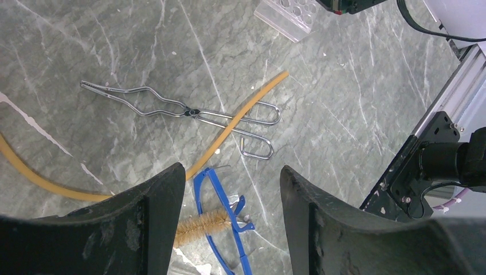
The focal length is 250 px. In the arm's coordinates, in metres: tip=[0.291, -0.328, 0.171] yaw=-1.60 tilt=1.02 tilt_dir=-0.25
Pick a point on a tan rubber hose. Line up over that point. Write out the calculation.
Tan rubber hose: at (229, 127)
Where the gripper would land: (192, 164)
Gap right in the picture ≈ 0.043 m
Gap up in the picture ≈ 0.047 m
Picture right, in the arm's axes = (cos(yaw), sin(yaw)) = (cos(-1.60), sin(-1.60)) = (-0.029, -1.000)
Picture up, in the arm's axes = (-sin(yaw), cos(yaw)) = (1.000, -0.029)
Move = gap right × picture right + gap up × picture up = 0.043 × (-0.029, -1.000) + 0.047 × (1.000, -0.029) = (0.046, -0.044) m
New position = tip + move = (0.291, -0.328) + (0.046, -0.044) = (0.337, -0.372) m
Length of the move = √(0.046² + (-0.044)²) = 0.064 m
Already lined up (within 0.02 m)? 0.064 ≥ 0.02, so no
